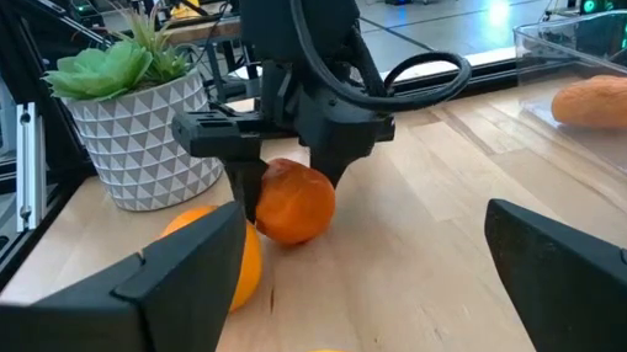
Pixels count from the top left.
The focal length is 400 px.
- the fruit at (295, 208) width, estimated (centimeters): 6
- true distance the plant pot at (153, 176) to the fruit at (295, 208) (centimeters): 18
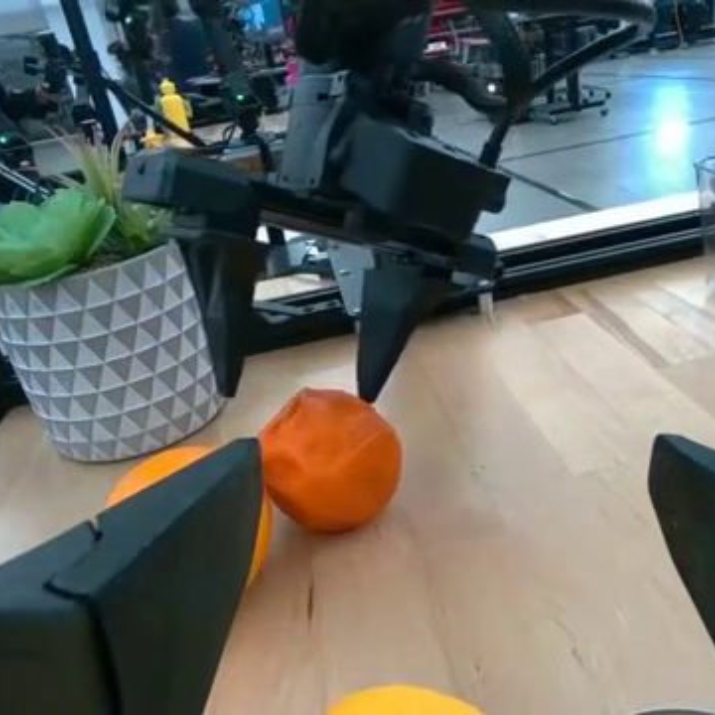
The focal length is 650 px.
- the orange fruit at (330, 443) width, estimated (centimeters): 7
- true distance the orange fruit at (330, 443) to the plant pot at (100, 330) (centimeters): 17
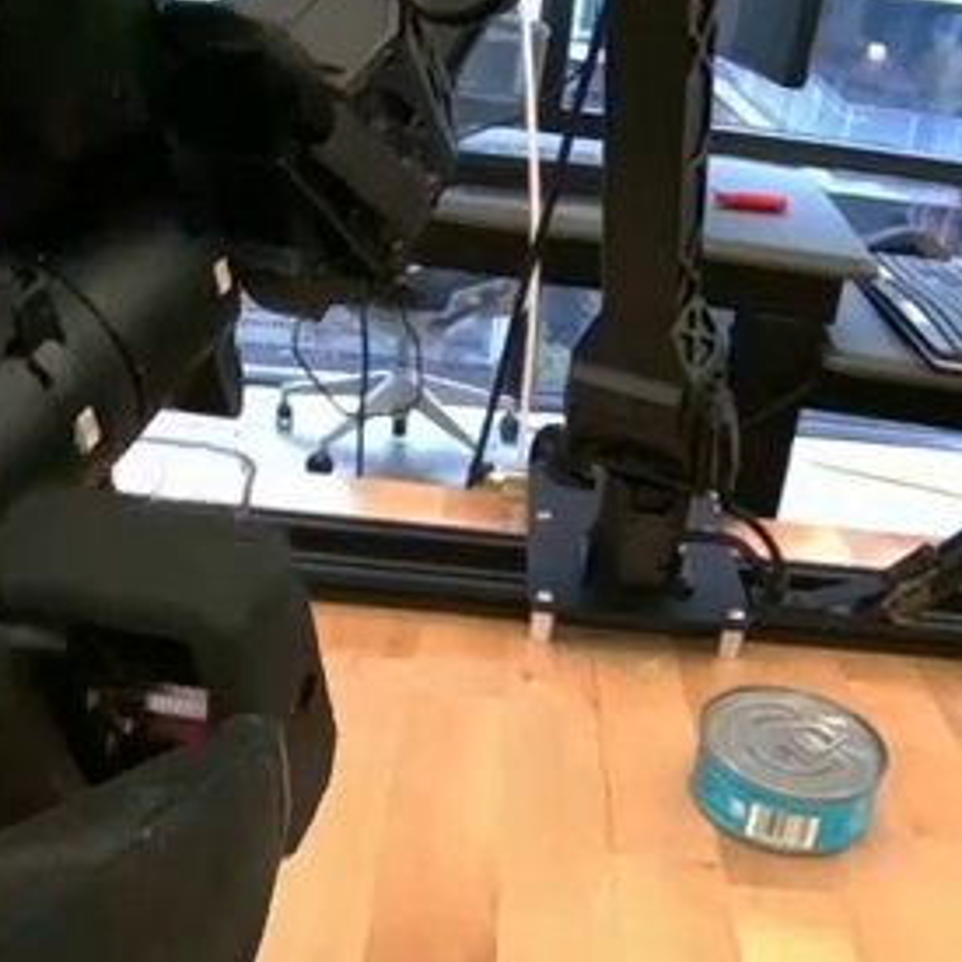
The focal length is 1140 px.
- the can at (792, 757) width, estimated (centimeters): 8
